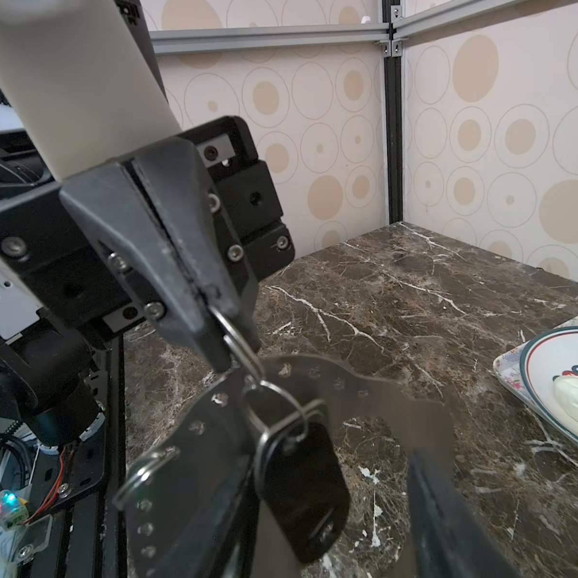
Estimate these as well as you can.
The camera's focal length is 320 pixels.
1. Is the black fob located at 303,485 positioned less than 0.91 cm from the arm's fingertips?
no
